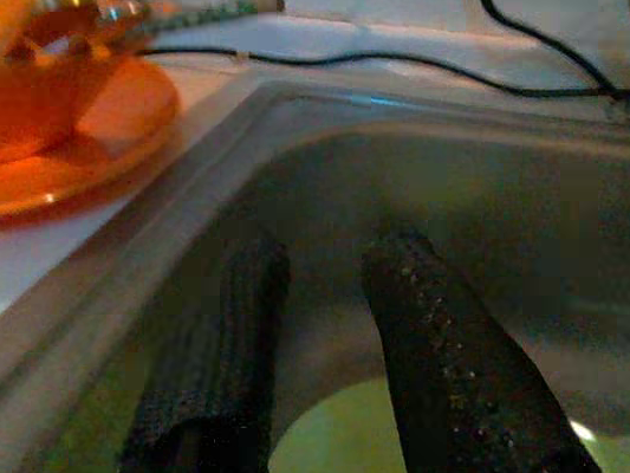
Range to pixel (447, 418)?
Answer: 6.5 cm.
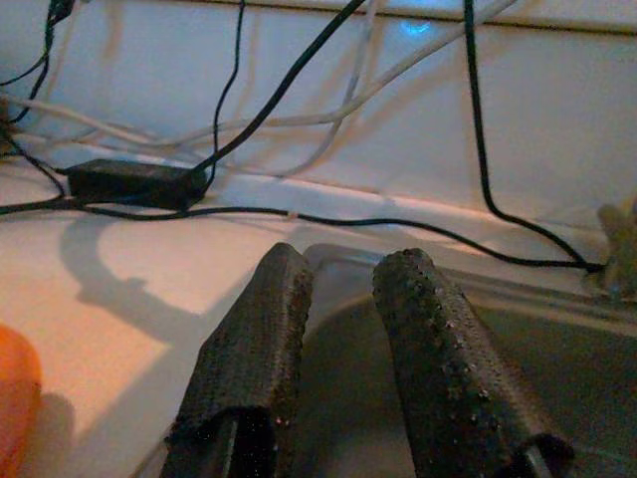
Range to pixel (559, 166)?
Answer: 34.8 cm.
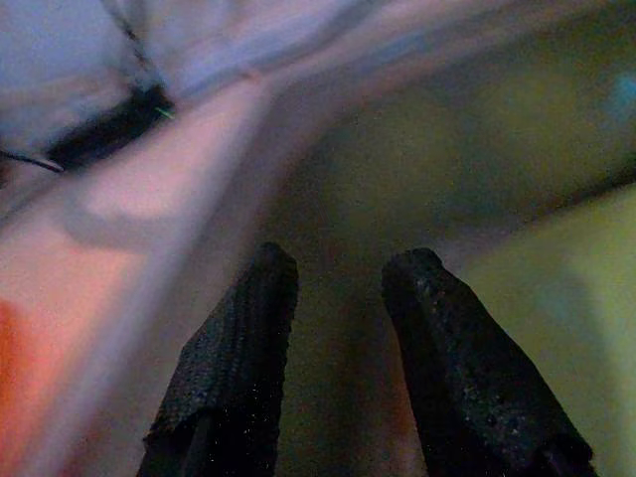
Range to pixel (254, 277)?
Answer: 8.4 cm.
